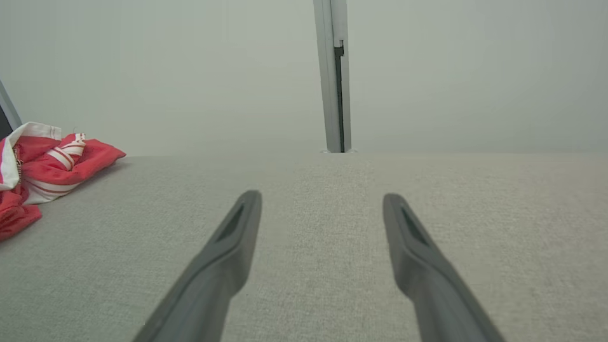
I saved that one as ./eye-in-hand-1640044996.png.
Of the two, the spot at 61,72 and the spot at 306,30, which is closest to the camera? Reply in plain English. Weighing the spot at 61,72 against the spot at 306,30 for camera distance, the nearer is the spot at 306,30.
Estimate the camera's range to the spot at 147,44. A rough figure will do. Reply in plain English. The camera is separated from the spot at 147,44 by 78 cm.
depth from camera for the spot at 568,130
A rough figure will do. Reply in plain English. The picture puts the spot at 568,130 at a depth of 62 cm.
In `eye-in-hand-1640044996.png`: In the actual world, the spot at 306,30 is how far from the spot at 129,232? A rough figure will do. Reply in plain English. A straight line from the spot at 306,30 to the spot at 129,232 would be 53 cm long.
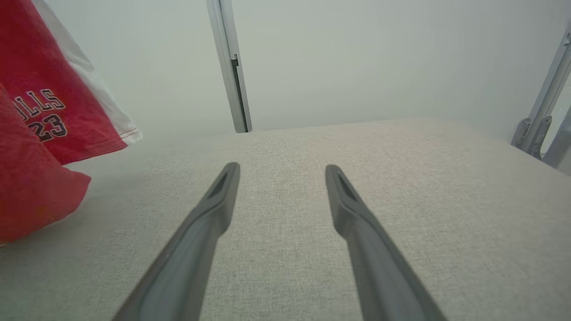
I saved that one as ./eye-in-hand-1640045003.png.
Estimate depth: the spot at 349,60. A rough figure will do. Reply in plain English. The spot at 349,60 sits 66 cm from the camera.
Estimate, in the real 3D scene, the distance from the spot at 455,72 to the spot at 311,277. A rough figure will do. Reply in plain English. The distance separating the spot at 455,72 and the spot at 311,277 is roughly 79 cm.
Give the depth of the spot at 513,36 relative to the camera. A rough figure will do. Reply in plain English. The spot at 513,36 has a depth from the camera of 60 cm.
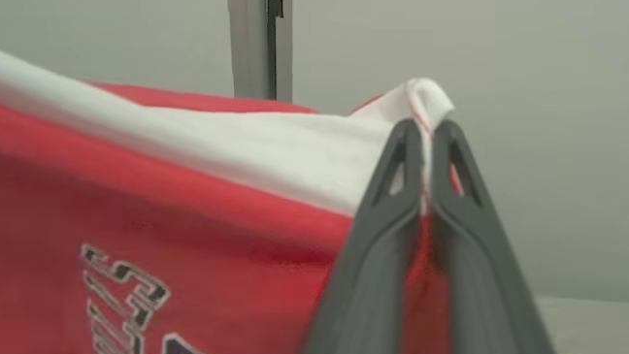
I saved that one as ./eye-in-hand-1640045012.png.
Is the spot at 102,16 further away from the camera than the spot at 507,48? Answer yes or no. Yes
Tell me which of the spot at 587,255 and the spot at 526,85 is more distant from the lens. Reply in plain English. Checking the spot at 587,255 against the spot at 526,85, the farther from the camera turns out to be the spot at 587,255.
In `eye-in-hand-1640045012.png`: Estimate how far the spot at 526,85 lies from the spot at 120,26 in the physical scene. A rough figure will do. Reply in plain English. distance from the spot at 120,26 to the spot at 526,85 is roughly 43 cm
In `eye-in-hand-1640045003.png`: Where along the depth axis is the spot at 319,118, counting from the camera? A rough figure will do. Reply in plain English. The distance between the lens and the spot at 319,118 is 75 cm.
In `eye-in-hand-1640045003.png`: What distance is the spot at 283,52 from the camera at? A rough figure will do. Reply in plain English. Seen from the camera, the spot at 283,52 lies at a depth of 65 cm.
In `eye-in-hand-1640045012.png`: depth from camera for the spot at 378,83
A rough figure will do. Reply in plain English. The spot at 378,83 appears at a camera distance of 51 cm.
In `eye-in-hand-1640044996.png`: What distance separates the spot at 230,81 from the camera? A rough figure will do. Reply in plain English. The z-distance from the camera to the spot at 230,81 is 77 cm.
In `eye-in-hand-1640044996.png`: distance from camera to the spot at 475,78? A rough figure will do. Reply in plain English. The camera sees the spot at 475,78 at a depth of 63 cm.
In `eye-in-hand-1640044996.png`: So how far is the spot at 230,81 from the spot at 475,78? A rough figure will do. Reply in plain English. The direct distance between the spot at 230,81 and the spot at 475,78 works out to 55 cm.
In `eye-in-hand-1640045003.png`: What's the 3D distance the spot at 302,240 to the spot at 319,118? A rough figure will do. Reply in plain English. A straight line from the spot at 302,240 to the spot at 319,118 would be 59 cm long.
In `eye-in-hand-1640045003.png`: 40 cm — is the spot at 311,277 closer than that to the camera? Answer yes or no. Yes
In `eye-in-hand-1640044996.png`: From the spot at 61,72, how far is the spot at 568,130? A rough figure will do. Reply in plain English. The spot at 61,72 and the spot at 568,130 sit about 127 cm from each other.
